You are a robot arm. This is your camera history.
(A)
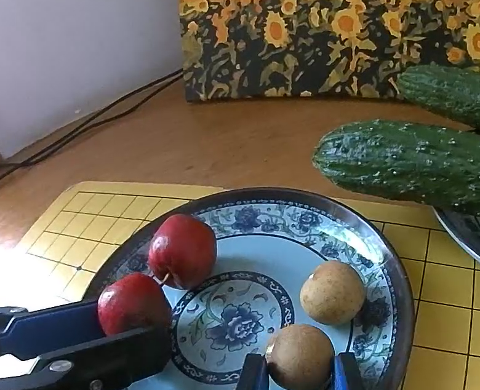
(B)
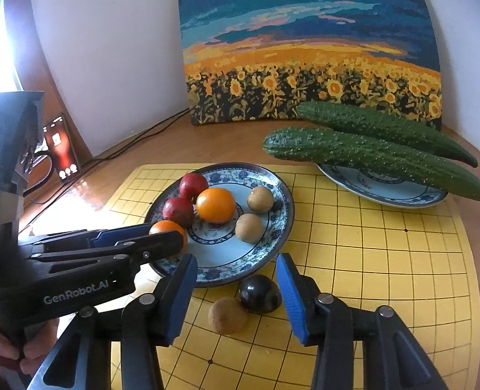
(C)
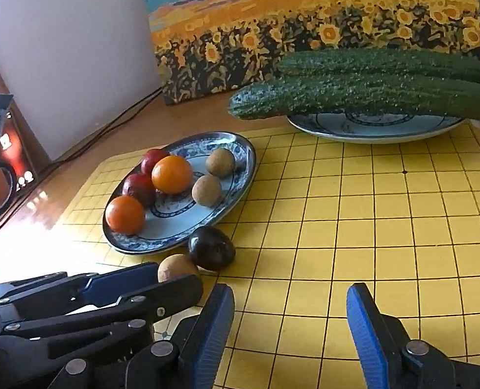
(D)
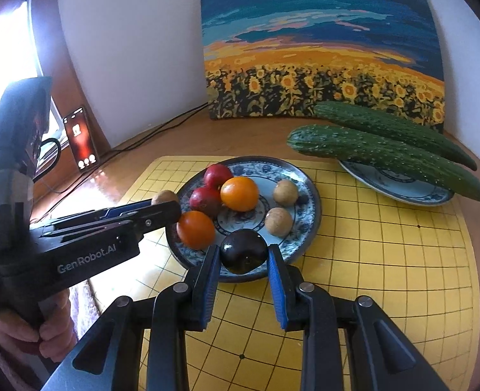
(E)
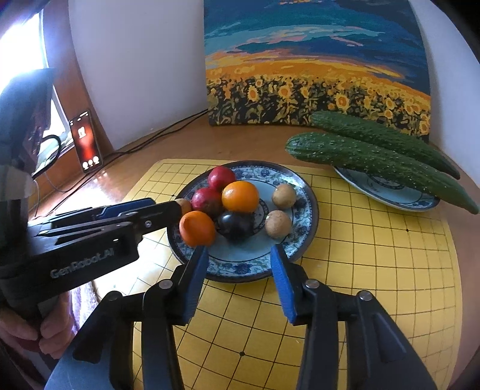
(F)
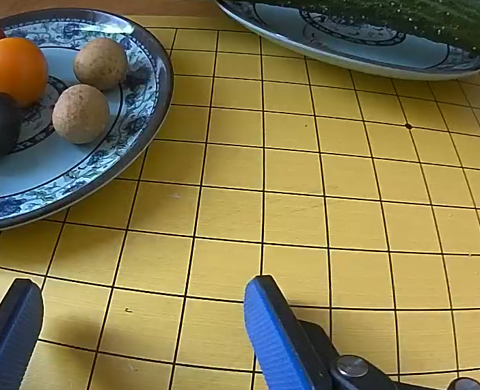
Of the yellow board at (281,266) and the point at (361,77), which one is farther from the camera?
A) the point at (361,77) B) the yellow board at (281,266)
A
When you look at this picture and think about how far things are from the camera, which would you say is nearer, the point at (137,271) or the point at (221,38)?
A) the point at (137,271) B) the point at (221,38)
A
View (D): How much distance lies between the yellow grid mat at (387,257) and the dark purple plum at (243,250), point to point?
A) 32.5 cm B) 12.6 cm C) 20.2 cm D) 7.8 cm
B
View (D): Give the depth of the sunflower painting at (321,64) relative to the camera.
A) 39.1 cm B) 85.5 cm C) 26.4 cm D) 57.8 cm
C
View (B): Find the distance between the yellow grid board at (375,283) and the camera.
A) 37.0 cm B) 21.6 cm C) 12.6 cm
C
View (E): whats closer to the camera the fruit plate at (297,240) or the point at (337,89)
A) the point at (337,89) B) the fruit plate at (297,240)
B
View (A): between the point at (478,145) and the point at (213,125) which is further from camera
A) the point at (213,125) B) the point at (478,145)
A
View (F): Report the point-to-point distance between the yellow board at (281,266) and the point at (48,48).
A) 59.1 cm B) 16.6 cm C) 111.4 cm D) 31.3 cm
B
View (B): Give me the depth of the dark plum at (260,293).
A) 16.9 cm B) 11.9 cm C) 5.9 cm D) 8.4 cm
B
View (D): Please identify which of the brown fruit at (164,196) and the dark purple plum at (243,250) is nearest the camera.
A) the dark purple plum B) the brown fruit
A
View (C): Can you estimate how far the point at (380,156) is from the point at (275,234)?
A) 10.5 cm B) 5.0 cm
A
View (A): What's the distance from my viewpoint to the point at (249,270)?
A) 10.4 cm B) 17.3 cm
B
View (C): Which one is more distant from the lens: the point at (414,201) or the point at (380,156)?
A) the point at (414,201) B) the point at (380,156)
B
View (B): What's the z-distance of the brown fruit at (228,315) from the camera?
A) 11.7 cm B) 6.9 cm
A
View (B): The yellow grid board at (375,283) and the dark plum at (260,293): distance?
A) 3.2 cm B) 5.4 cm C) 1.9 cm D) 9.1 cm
D
